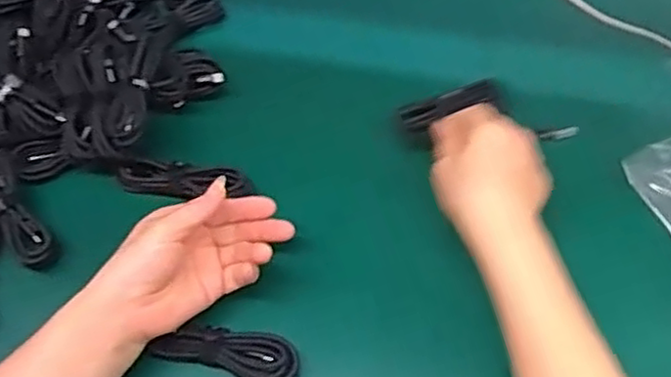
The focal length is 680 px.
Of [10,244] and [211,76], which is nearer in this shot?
[10,244]

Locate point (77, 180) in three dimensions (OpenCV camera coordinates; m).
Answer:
(-0.222, -0.007, 0.588)

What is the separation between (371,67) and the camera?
0.63 m

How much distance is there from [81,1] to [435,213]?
0.39 m

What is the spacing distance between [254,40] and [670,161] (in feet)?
1.28

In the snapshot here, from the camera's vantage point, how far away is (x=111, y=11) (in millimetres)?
647

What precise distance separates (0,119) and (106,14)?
0.474ft

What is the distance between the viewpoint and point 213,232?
1.670 ft

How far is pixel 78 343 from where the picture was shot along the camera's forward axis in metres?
0.45

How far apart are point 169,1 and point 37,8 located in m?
0.12

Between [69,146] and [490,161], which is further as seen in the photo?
[69,146]

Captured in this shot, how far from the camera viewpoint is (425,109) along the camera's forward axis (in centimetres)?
56.3

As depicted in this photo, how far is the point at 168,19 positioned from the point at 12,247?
0.27 metres

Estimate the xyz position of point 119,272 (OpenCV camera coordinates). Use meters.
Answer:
(-0.142, 0.055, 0.448)

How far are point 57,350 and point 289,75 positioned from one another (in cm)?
32.0

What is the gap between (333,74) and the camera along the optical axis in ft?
2.08

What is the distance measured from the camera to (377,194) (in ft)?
1.84

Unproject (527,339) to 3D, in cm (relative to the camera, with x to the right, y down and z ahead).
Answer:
(12.1, 9.5, 42.8)

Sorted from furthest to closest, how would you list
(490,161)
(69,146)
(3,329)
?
(69,146)
(3,329)
(490,161)

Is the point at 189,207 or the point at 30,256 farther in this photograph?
the point at 30,256

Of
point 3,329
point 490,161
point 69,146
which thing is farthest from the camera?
point 69,146

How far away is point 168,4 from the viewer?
67.6cm

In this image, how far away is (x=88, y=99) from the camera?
1.880 ft
